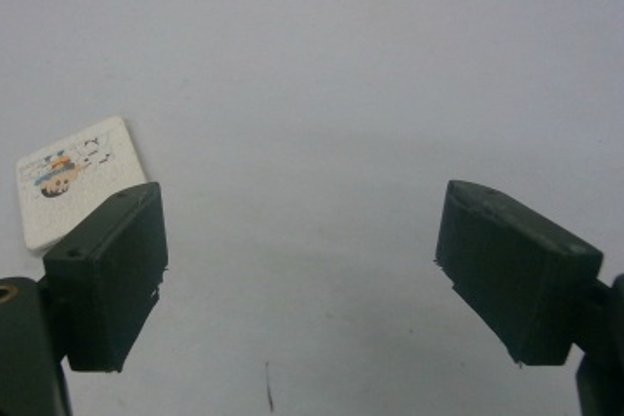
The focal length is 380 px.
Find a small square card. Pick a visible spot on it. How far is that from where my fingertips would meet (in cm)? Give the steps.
Where the fingertips would meet: at (304, 229), depth: about 11.2 cm
Small square card: at (80, 169), depth: about 17.8 cm
Ahead = object depth - fingertip depth = 17.8 - 11.2 = 6.6 cm
Right of the fingertips: about -10.1 cm
Down from the fingertips: about -2.5 cm
Straight-line distance = sqrt(ahead^2 + right^2 + down^2) = sqrt(6.6^2 + (-10.1)^2 + (-2.5)^2) = 12.3 cm
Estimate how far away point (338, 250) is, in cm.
14.6
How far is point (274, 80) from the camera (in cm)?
20.0
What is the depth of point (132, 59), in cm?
22.4
